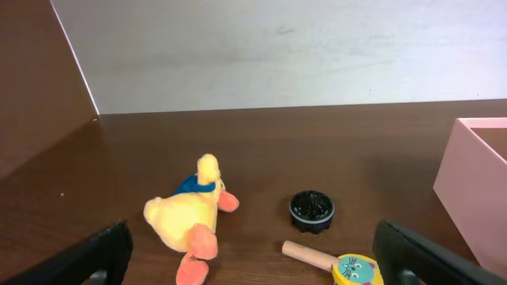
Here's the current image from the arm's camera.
Input: Estimate how much forward motion is left before the fingertips come level with the yellow plush duck.
Output: Around 13.5 cm.
Input: Checking alignment with the wooden-handled cat rattle: does the arm go left or right?
Output: Right.
Input: Find: distance between gripper tips and the wooden handle.
Output: Around 19.2 cm.
Input: In the wrist cam, what up/down offset separates the end effector's pointing axis from the wooden-handled cat rattle?
Output: Down by 13.8 cm.
Input: Give the horizontal offset in the image from the fingertips to the yellow plush duck.
Output: Left by 7.7 cm.
Input: How far in front of the end effector tip, along its axis, is the wooden-handled cat rattle?
Output: Around 9.2 cm.
